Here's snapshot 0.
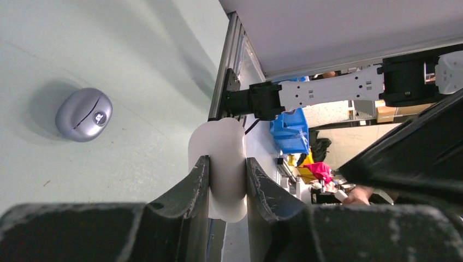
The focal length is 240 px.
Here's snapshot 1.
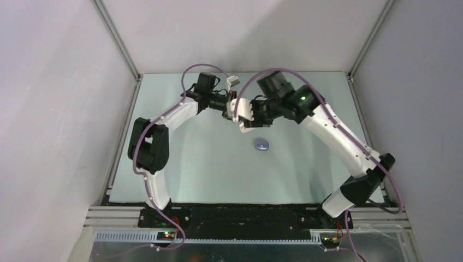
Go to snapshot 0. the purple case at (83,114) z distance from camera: 25 cm
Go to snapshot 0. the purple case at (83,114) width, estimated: 6 cm
